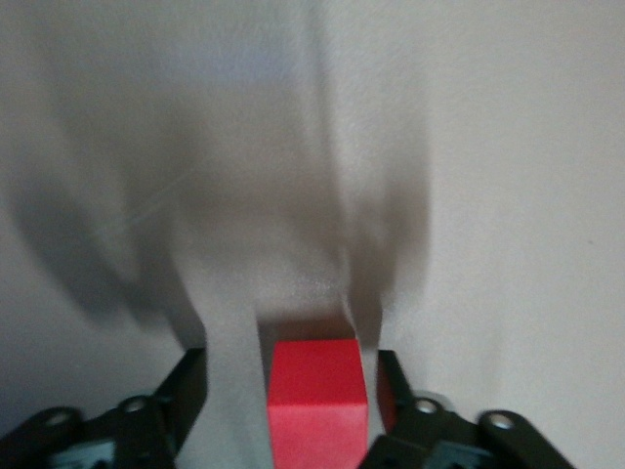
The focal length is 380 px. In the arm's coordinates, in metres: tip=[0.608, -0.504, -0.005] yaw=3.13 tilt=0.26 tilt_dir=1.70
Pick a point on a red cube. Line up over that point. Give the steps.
Red cube: at (316, 401)
Spot straight below the gripper: (291, 381)
Error right in the picture ≈ 0.010 m
Error up in the picture ≈ 0.019 m (measured in the arm's xy plane; from this camera angle, the point appears below the landing spot)
Picture right, in the arm's axes = (cos(yaw), sin(yaw)) = (cos(3.13), sin(3.13)) = (-1.000, 0.012)
Picture up, in the arm's axes = (-sin(yaw), cos(yaw)) = (-0.012, -1.000)
Move = error right * picture right + error up * picture up = 0.010 * (-1.000, 0.012) + 0.019 * (-0.012, -1.000) = (-0.010, -0.019) m
Target = tip + move = (0.608, -0.504) + (-0.010, -0.019) = (0.598, -0.523) m
Distance to move = sqrt((-0.010)^2 + (-0.019)^2) = 0.021 m
Lined up before the move (within 0.02 m)? 0.021 >= 0.02, so no
